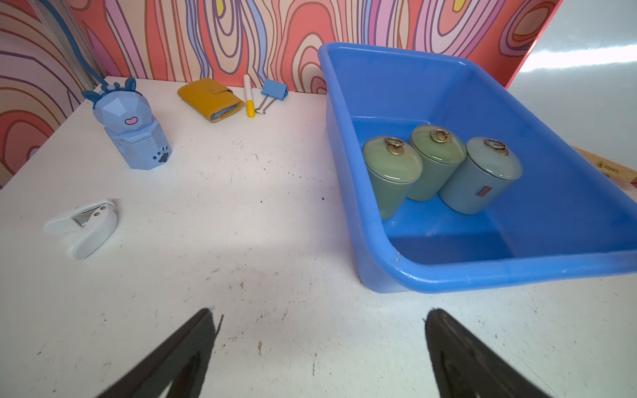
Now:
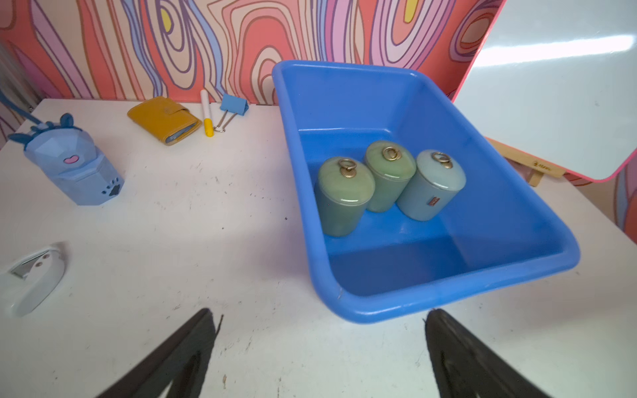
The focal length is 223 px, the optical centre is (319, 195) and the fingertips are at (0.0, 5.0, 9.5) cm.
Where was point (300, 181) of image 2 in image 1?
[350, 150]
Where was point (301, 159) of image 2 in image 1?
[351, 130]
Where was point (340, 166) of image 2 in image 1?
[387, 143]
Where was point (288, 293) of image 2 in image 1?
[325, 270]
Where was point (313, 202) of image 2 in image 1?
[364, 170]
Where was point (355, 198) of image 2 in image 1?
[401, 176]
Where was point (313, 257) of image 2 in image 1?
[366, 220]
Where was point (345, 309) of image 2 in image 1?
[404, 275]
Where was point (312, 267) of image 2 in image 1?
[365, 230]
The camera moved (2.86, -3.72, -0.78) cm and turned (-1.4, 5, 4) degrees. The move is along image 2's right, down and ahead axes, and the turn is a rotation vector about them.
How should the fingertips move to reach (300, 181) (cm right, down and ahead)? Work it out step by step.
Match in image 1: (350, 150)
Lens distortion: small
With the camera's turn undone = (350, 150) rotated by (1.4, -5, -4) degrees = (327, 143)
Shift in y = 143 - 181 = -38 px
Pixels from centre = 143 - 195 = -52 px
Depth = (focal length * move down - pixels from centre * move ahead) / shift = (223 * (-3.72) - (-52) * (-0.78)) / (-38) = (-829.56 - 40.56) / (-38) = -870.12 / (-38) = 22.9 cm
Right of the camera = (x - centre x) * depth / focal length = (300 - 319) * 22.9 / 223 = -2.0 cm
Down from the camera = (y - centre y) * depth / focal length = (181 - 195) * 22.9 / 223 = -1.4 cm
Offset = (right, down, depth) - fingertips = (-2.0, -1.4, 22.9) - (0.0, 5.0, 9.5) = (-2.0, -6.4, 13.4) cm
Would the fingertips close on that exact spot? no
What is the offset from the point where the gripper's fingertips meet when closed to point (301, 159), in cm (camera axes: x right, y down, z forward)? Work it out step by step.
Match in image 1: (351, 130)
Lens distortion: small
With the camera's turn undone = (351, 130) rotated by (1.4, -5, -4) degrees = (327, 123)
Shift in y = 123 - 159 = -36 px
Pixels from centre = 123 - 195 = -72 px
Depth = (focal length * move down - pixels from centre * move ahead) / shift = (223 * (-3.72) - (-72) * (-0.78)) / (-36) = (-829.56 - 56.16) / (-36) = -885.72 / (-36) = 24.6 cm
Right of the camera ≈ -2.0 cm
Down from the camera ≈ -3.7 cm
Offset = (right, down, depth) - fingertips = (-2.0, -3.7, 24.6) - (0.0, 5.0, 9.5) = (-2.0, -8.7, 15.1) cm
Would the fingertips close on that exact spot? no
